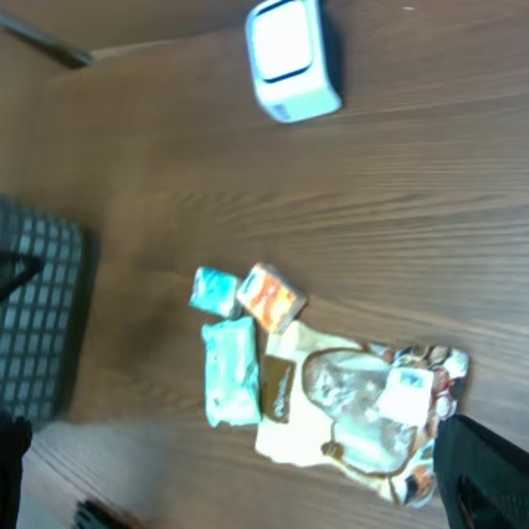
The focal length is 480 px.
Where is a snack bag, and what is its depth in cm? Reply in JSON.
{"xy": [359, 397], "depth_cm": 47.1}
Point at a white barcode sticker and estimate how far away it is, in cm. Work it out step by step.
Location: (406, 396)
Opposite edges: (400, 421), (409, 368)
Span in the image = √((409 − 400)² + (421 − 368)²) = 54 px
Actual span ≈ 5.0 cm
Distance = focal length × actual span ÷ span in the image = 480 × 5.0 ÷ 54 = 44.4 cm
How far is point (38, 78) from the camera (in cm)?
106.5
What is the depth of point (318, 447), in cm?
50.3
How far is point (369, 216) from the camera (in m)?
0.522
